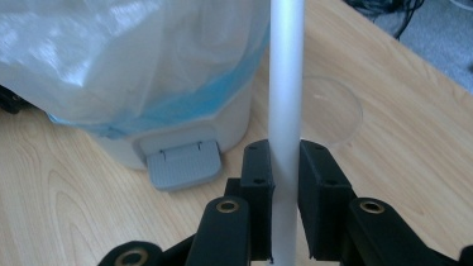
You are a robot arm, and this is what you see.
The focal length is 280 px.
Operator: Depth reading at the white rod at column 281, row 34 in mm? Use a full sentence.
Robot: The depth of the white rod at column 281, row 34 is 93 mm.
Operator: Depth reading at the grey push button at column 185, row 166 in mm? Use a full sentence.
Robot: The depth of the grey push button at column 185, row 166 is 259 mm.
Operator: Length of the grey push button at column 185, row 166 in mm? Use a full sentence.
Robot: The maximum extent of the grey push button at column 185, row 166 is roughly 65 mm.
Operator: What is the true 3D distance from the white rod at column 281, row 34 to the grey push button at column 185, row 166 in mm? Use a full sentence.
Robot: The straight-line distance between the white rod at column 281, row 34 and the grey push button at column 185, row 166 is 190 mm.
